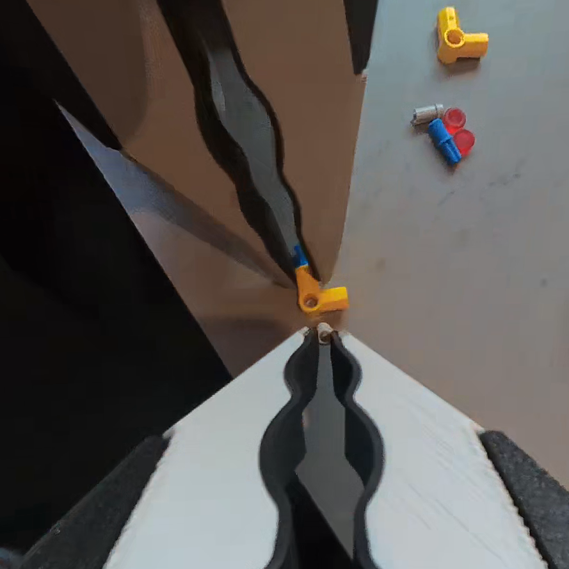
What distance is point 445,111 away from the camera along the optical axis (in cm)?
19.5

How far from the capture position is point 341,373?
123 mm

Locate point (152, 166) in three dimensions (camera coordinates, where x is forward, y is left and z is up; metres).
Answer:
(0.142, 0.032, 0.027)

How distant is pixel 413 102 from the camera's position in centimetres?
19.6

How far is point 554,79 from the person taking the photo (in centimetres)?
19.6

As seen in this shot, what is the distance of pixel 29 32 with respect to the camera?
126 mm

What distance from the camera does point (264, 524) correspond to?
72mm

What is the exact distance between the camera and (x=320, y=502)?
0.514 ft

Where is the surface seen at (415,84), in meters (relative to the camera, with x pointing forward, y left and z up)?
(0.198, -0.048, 0.067)

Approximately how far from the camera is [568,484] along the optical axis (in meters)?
0.154

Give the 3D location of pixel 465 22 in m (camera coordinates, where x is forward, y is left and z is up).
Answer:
(0.204, -0.067, 0.090)

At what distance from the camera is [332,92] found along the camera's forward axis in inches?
5.16
